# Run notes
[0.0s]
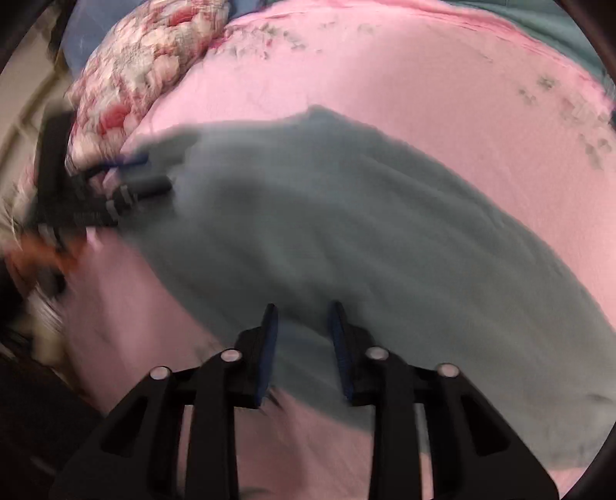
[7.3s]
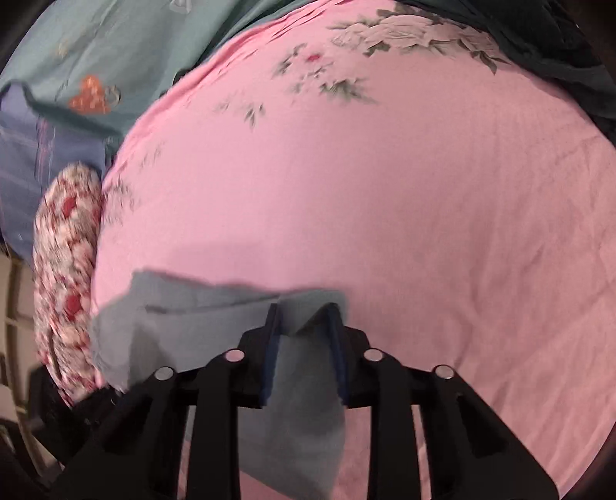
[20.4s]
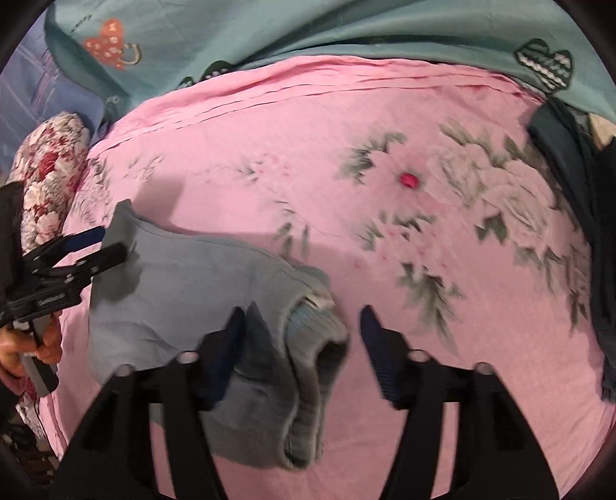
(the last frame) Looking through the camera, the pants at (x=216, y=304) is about 14.0 cm away.
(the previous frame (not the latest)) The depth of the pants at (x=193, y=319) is 18.0 cm.
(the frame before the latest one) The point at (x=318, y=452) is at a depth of 10.7 cm.
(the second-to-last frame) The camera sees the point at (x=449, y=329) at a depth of 10.0 cm.
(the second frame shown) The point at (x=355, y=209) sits 14.5 cm from the camera.
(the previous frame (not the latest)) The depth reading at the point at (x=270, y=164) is 19.3 cm.
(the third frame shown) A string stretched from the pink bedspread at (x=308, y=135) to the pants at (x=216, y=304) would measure 16.9 cm.
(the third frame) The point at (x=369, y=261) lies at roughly 15.4 cm from the camera.
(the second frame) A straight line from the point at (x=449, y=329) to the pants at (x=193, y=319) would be 18.7 cm long.
